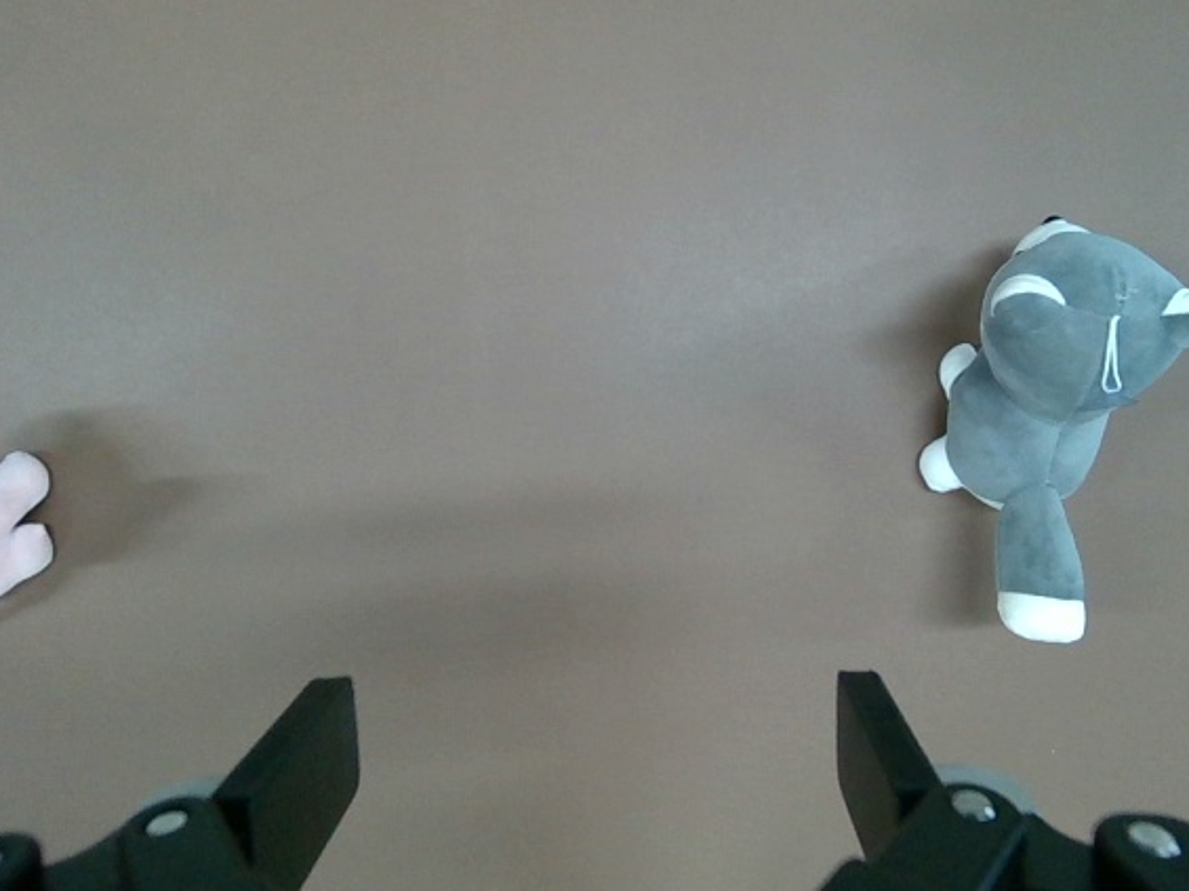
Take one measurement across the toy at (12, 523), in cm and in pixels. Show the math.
Real size ≈ 10.0 cm
Opposite edges: (12, 453), (12, 588)
Size in pixels = 588 − 453 = 135 px
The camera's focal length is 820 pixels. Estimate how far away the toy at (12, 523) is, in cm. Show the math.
Depth = focal length × real size / size in pixels = 820 × 10.0 / 135 = 60.7 cm
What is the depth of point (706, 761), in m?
0.630
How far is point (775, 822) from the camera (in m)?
0.631
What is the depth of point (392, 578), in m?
0.626
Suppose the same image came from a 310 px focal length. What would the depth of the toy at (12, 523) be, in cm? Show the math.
Depth = focal length × real size / size in pixels = 310 × 10.0 / 135 = 23.0 cm
